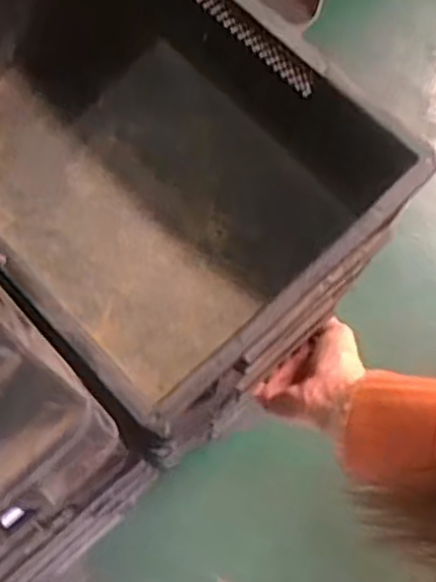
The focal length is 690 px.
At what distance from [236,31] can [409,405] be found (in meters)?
0.278

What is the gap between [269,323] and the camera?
41.2 cm

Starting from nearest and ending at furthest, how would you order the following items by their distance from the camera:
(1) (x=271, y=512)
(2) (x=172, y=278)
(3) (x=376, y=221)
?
(3) (x=376, y=221) < (2) (x=172, y=278) < (1) (x=271, y=512)

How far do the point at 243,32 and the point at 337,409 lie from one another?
0.873 feet

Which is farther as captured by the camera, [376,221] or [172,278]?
[172,278]

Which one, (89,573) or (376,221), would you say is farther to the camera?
(89,573)

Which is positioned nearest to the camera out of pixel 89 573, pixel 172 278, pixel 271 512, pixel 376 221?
pixel 376 221

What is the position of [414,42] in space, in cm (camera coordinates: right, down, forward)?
(30.2, -38.4, 112.8)

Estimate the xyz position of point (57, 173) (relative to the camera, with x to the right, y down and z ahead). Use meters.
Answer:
(-0.132, -0.096, 0.563)

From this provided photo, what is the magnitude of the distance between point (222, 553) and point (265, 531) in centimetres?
7.2

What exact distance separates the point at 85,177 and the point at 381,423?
0.302 metres

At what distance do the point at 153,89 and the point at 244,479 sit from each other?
2.057 feet

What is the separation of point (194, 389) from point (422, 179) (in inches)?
7.56

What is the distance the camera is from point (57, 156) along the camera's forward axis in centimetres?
56.8

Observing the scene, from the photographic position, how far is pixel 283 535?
3.243 feet

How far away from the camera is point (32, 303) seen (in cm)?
40.5

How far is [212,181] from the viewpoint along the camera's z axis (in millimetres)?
560

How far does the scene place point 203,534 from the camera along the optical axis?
3.196 feet

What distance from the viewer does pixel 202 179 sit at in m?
0.562

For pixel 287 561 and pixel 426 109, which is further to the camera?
pixel 426 109

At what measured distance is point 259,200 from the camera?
1.822 feet

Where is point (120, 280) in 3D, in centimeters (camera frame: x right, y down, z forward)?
(-7.7, -0.8, 53.4)

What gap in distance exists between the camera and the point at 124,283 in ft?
1.753
